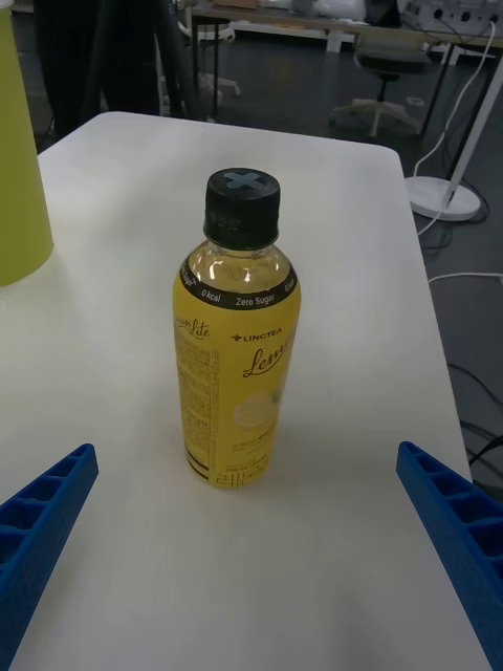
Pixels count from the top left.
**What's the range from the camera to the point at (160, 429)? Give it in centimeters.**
The range from the camera to the point at (160, 429) is 31.5 cm.

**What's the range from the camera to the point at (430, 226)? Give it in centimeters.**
The range from the camera to the point at (430, 226) is 214.8 cm.

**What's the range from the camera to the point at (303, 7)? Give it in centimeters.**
The range from the camera to the point at (303, 7) is 216.6 cm.

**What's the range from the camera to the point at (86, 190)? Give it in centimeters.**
The range from the camera to the point at (86, 190) is 59.3 cm.

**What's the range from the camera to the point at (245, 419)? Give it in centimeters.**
The range from the camera to the point at (245, 419) is 22.5 cm.

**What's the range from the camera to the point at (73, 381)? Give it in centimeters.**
The range from the camera to the point at (73, 381) is 34.4 cm.

